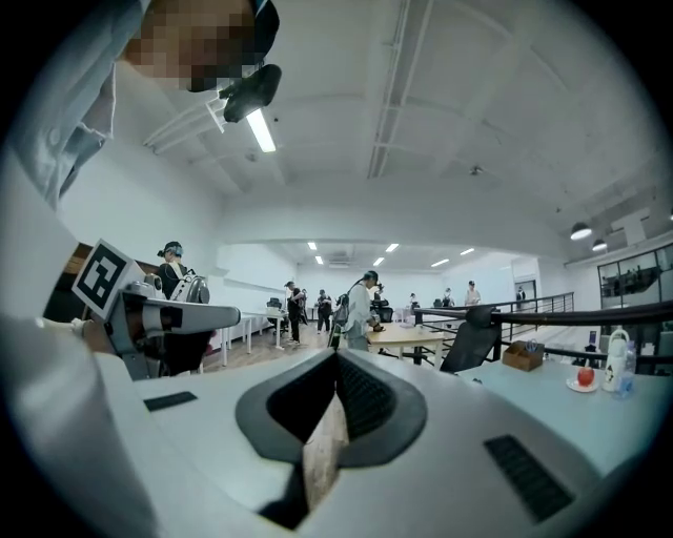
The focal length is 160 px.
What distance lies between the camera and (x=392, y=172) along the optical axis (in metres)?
2.769

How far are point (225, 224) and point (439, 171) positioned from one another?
442.3 cm

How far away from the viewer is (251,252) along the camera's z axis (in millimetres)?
4066

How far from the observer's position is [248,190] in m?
2.799

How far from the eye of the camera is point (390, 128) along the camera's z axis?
1733mm

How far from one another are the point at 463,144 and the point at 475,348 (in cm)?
313.4

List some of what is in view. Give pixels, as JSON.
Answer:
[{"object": "table", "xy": [546, 405]}]

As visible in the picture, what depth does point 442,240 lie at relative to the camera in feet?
8.707

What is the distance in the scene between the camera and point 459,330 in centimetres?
125.7

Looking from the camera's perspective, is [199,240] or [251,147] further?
[199,240]

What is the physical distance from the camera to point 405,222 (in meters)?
2.678

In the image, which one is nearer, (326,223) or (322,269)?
(326,223)

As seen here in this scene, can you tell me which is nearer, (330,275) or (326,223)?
(326,223)

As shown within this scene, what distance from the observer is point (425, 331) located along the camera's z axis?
1.842m

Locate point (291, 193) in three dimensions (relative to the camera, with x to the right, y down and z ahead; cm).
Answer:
(-89.1, -142.0, 276.4)

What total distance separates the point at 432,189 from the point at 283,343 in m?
4.934

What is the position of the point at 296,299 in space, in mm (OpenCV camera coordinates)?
(-1032, 745, 3693)

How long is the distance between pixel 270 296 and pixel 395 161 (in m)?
5.199
